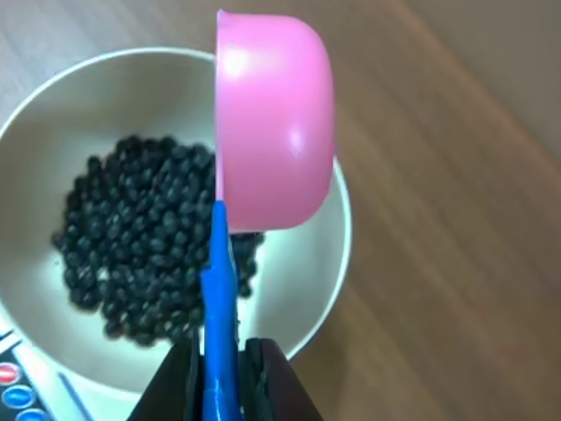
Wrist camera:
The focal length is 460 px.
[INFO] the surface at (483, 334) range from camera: 34.4 centimetres
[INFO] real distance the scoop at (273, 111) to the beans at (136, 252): 14.4 centimetres
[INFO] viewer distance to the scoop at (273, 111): 12.8 centimetres
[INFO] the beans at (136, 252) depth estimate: 24.0 centimetres
